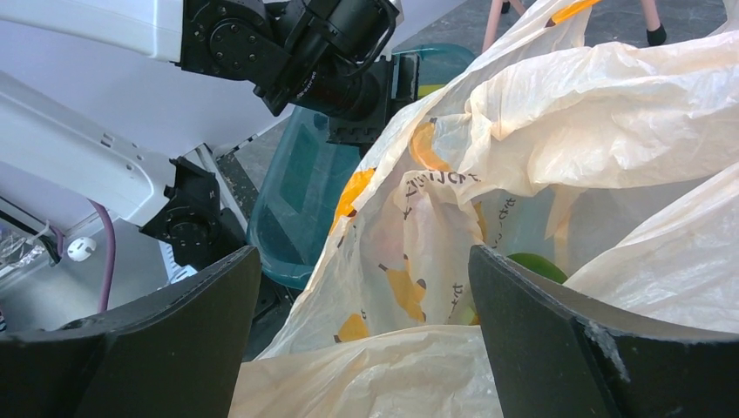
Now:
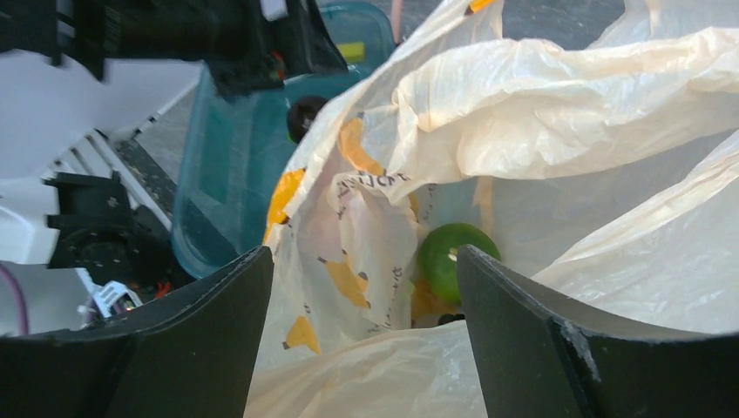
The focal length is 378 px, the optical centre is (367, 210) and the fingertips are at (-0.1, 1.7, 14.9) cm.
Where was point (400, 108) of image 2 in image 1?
[472, 116]
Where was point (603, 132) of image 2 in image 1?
[686, 127]
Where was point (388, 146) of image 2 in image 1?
[458, 151]
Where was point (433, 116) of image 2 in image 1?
[504, 123]
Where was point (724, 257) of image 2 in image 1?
out of view
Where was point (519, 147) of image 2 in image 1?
[593, 153]
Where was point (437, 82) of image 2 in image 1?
[509, 90]
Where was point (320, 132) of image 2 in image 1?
[393, 135]
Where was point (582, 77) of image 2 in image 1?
[664, 74]
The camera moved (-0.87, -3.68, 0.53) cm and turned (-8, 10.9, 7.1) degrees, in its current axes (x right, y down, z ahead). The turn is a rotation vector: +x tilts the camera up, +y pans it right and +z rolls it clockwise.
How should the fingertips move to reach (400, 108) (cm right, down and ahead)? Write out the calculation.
Match in image 1: (472, 116)
Lens distortion: small
Corrected for the turn = (472, 116) rotated by (8, -10.9, -7.1) degrees = (385, 53)
Shift in y = 53 − 108 = -55 px
Pixels from centre = 53 − 210 = -157 px
Depth = (focal length × move down − pixels from centre × move ahead) / shift = (378 × (-3.68) − (-157) × 0.53) / (-55) = (-1391.04 − (-83.21)) / (-55) = -1307.83 / (-55) = 23.8 cm
Right of the camera = (x − centre x) × depth / focal length = (400 − 367) × 23.8 / 378 = 2.1 cm
Down from the camera = (y − centre y) × depth / focal length = (108 − 210) × 23.8 / 378 = -6.4 cm
Offset = (right, down, depth) − fingertips = (2.1, -6.4, 23.8) − (-0.1, 1.7, 14.9) = (2.2, -8.1, 8.9) cm
Would closing now pinch that exact spot? no
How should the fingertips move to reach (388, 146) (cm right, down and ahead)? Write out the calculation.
Match in image 1: (458, 151)
Lens distortion: small
Corrected for the turn = (458, 151) rotated by (8, -10.9, -7.1) degrees = (375, 91)
Shift in y = 91 − 146 = -55 px
Pixels from centre = 91 − 210 = -119 px
Depth = (focal length × move down − pixels from centre × move ahead) / shift = (378 × (-3.68) − (-119) × 0.53) / (-55) = (-1391.04 − (-63.07)) / (-55) = -1327.97 / (-55) = 24.1 cm
Right of the camera = (x − centre x) × depth / focal length = (388 − 367) × 24.1 / 378 = 1.3 cm
Down from the camera = (y − centre y) × depth / focal length = (146 − 210) × 24.1 / 378 = -4.1 cm
Offset = (right, down, depth) − fingertips = (1.3, -4.1, 24.1) − (-0.1, 1.7, 14.9) = (1.4, -5.8, 9.2) cm
Would closing now pinch that exact spot? no
